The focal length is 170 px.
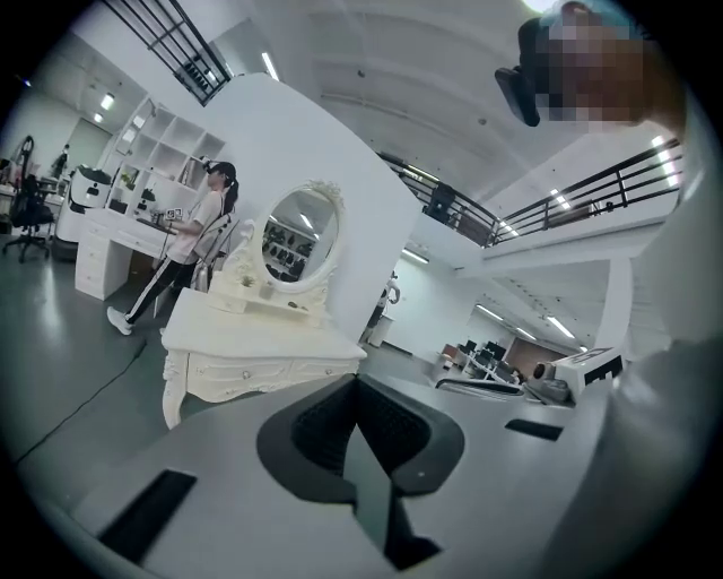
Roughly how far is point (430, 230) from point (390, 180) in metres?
2.014

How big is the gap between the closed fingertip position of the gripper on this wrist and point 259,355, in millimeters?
597

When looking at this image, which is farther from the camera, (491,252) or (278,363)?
(491,252)

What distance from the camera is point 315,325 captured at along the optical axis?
1.055 metres

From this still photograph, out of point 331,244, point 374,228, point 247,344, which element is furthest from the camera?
point 374,228

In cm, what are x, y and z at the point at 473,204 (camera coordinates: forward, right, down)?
(301.8, 246.8, -181.7)

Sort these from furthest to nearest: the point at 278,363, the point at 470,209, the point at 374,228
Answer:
the point at 470,209 → the point at 374,228 → the point at 278,363

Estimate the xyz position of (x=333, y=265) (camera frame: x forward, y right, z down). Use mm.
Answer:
(1124, -164, -160)

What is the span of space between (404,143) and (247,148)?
187.19 inches

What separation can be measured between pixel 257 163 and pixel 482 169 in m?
5.268

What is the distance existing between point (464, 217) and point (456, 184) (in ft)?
7.527

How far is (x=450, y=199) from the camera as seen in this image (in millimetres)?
3141

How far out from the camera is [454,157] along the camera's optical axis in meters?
3.703

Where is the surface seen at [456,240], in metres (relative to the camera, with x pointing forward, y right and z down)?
(3.030, 1.947, -0.964)

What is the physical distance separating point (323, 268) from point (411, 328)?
3433mm

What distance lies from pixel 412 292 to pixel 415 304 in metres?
0.307

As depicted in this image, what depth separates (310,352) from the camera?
0.744m

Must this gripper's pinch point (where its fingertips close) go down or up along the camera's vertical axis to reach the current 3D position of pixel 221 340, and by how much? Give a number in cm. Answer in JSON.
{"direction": "down", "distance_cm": 12.9}

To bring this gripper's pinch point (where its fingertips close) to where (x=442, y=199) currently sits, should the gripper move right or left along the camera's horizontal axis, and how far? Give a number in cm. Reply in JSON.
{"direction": "right", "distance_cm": 176.3}

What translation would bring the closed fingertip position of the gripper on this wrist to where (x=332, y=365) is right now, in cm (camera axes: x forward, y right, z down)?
(72.3, -14.1, 34.4)

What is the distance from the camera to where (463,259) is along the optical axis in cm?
323.1

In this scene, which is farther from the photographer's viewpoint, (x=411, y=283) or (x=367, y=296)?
(x=411, y=283)

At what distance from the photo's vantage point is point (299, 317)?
98.6cm

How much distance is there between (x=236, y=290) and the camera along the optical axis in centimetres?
71.2

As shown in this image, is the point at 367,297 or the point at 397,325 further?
the point at 397,325

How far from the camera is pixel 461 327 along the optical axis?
405.0 centimetres

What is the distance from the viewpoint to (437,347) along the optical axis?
4.004 metres
